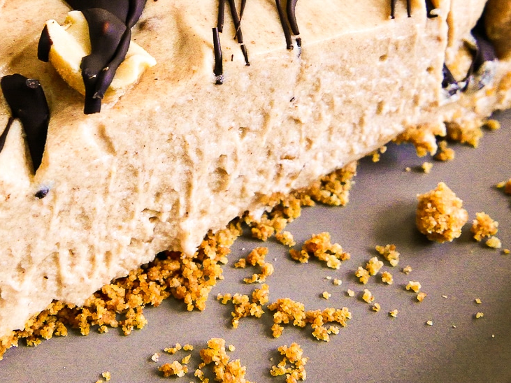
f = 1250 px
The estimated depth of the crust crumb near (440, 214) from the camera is 8.1 inches.
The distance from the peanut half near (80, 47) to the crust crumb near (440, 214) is 2.6 inches.
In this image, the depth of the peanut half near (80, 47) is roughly 7.6 inches.
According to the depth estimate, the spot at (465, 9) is 8.6 inches from the camera.
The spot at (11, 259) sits 7.5 inches from the camera.
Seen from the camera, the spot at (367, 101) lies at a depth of 8.5 inches.
